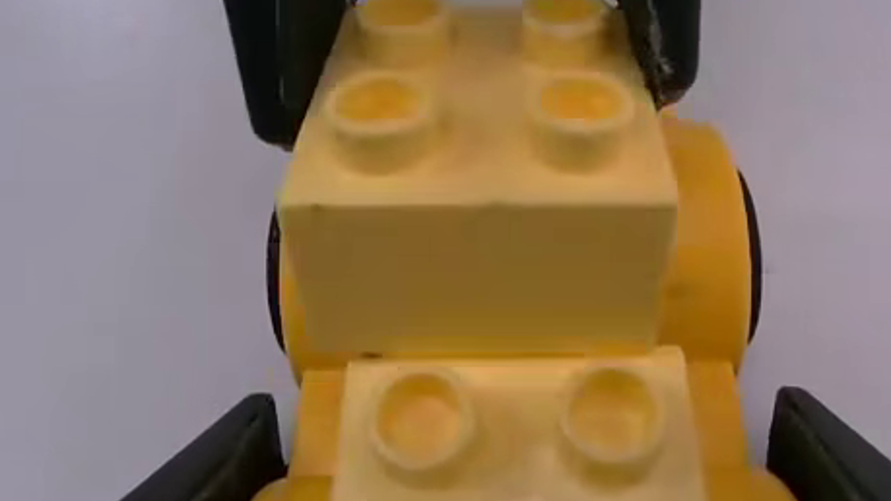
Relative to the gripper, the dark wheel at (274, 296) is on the left.
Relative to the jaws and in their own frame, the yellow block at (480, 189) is 0.4 centimetres left, 4.2 centimetres up and 1.4 centimetres back.
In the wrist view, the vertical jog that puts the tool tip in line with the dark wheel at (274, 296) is 1.7 centimetres up.
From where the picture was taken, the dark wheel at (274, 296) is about 9.3 centimetres away.
